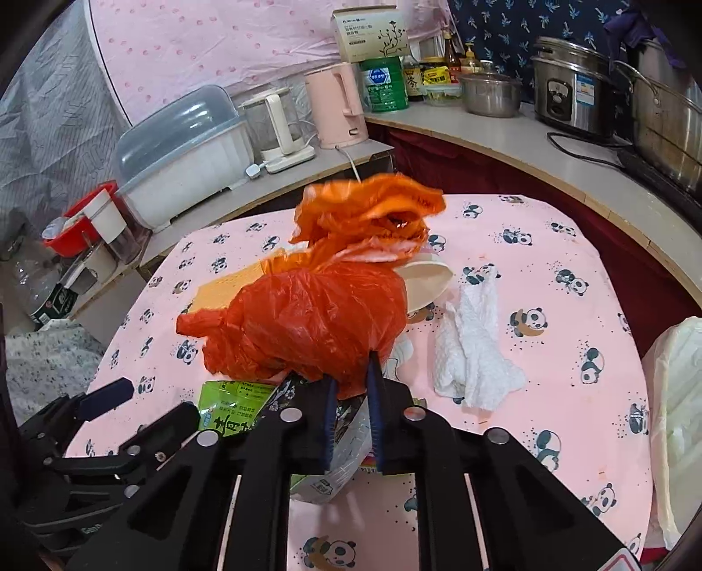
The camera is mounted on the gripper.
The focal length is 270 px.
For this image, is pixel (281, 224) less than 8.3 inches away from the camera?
no
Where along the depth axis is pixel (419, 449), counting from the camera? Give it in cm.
The distance from the camera to pixel (419, 449) is 6.6 centimetres.
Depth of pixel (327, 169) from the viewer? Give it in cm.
Pixel (327, 169) is at a depth of 58.4 centimetres.
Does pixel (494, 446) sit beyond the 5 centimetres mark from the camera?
yes
